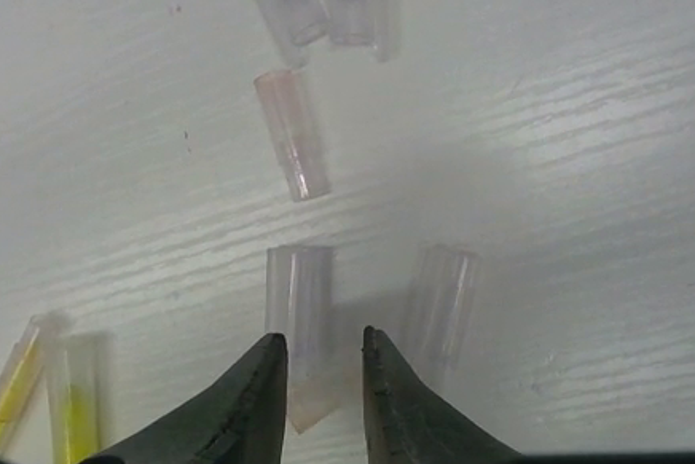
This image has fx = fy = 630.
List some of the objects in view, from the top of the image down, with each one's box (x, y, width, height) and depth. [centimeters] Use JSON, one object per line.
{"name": "clear plastic tube", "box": [253, 70, 77, 133], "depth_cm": 16.5}
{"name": "clear plastic tube", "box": [400, 246, 81, 145], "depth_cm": 16.4}
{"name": "clear plastic tube", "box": [265, 246, 73, 185], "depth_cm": 16.9}

